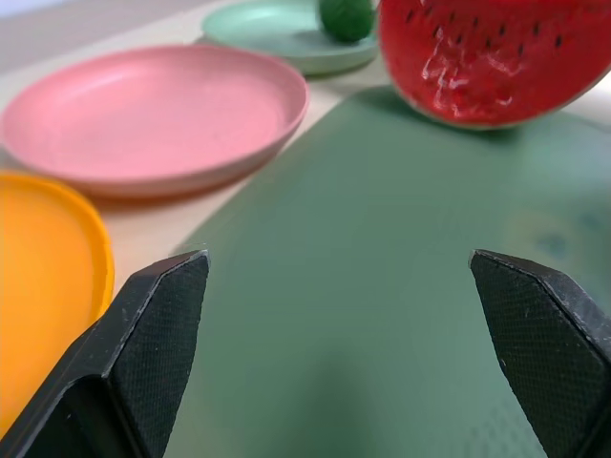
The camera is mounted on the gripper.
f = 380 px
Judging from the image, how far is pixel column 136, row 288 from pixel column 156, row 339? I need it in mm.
Roughly 11 mm
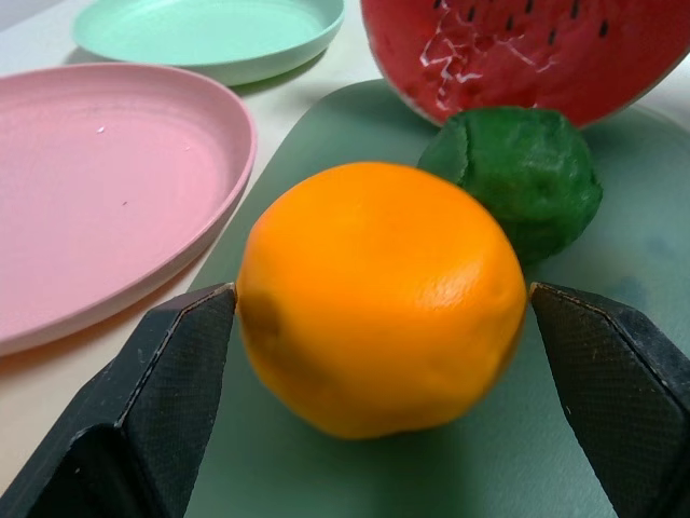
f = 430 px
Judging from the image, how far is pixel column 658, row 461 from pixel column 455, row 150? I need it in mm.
Roughly 98 mm
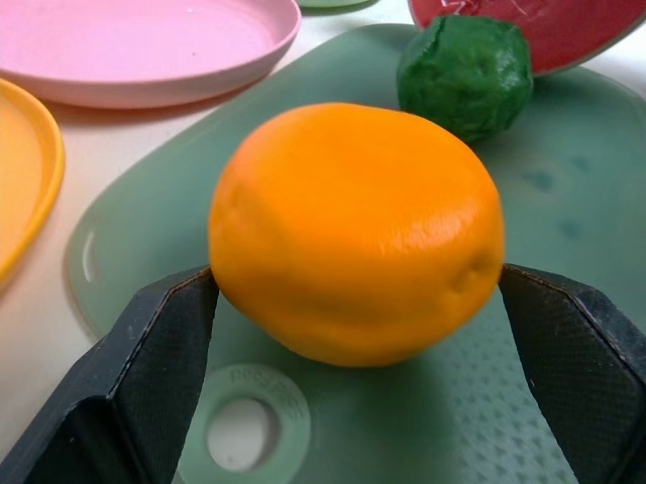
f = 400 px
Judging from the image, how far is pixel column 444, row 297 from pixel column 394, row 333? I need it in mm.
Roughly 12 mm
